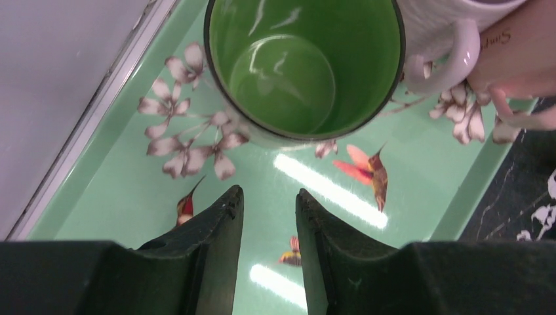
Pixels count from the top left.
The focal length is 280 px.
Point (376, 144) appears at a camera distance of 256 millimetres.
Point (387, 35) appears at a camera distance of 149 millimetres.
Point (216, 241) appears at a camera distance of 81 millimetres.
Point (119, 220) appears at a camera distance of 237 millimetres.
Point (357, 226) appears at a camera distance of 254 millimetres.
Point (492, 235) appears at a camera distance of 271 millimetres.
